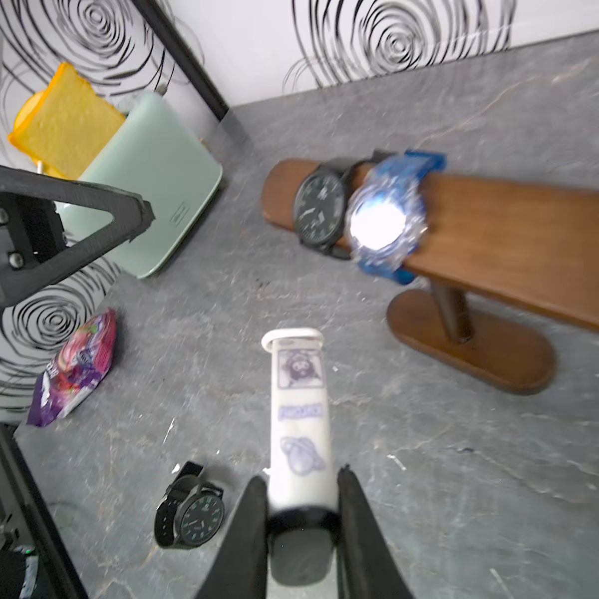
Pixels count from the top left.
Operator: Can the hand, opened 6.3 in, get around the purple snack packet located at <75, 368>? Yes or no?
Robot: yes
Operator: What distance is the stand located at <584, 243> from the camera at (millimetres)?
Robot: 124 mm
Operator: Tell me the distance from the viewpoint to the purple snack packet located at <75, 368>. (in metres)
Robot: 0.475 m
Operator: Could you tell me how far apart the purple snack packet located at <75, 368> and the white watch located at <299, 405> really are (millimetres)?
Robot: 508 mm
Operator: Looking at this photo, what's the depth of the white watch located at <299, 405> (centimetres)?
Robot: 8.6 cm
